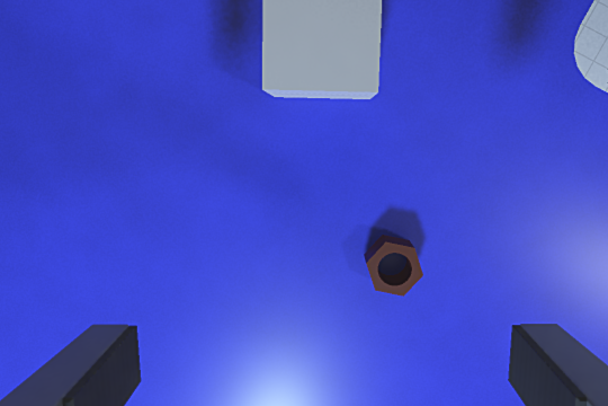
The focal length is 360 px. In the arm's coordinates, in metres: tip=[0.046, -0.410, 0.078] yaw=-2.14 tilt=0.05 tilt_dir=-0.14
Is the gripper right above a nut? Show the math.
Nut: pixel (396, 280)
Where the gripper would land: (327, 251)
Gap right in the picture ≈ 0.027 m
Gap up in the picture ≈ -0.010 m
Picture right, in the arm's axes = (cos(yaw), sin(yaw)) = (cos(-2.14), sin(-2.14)) = (-0.539, -0.842)
Picture up, in the arm's axes = (-sin(yaw), cos(yaw)) = (0.842, -0.539)
Move = gap right × picture right + gap up × picture up = 0.027 × (-0.539, -0.842) + (-0.010) × (0.842, -0.539) = (-0.023, -0.017) m
Target = tip + move = (0.046, -0.410) + (-0.023, -0.017) = (0.023, -0.427) m
Length of the move = √((-0.023)² + (-0.017)²) = 0.029 m
Lined up (within 0.02 m)? 0.029 ≥ 0.02, so no
